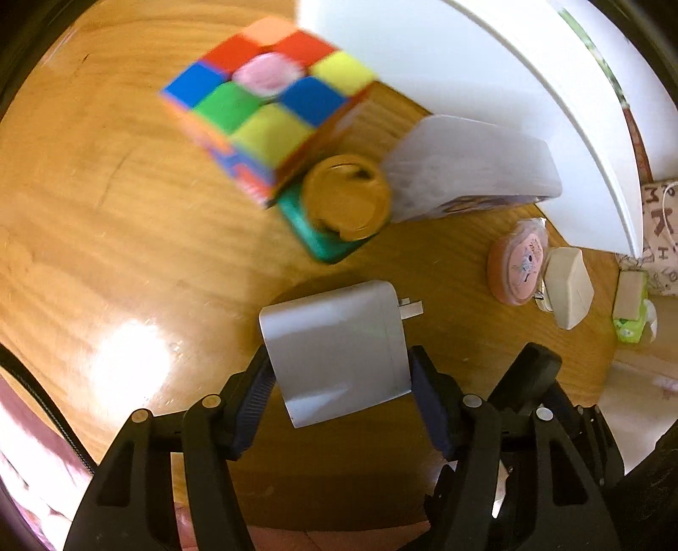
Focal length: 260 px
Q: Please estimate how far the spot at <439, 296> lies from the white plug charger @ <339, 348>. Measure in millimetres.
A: 73 mm
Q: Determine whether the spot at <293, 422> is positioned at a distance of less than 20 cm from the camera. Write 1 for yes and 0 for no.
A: 1
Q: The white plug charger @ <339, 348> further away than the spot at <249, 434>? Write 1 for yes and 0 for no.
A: 1
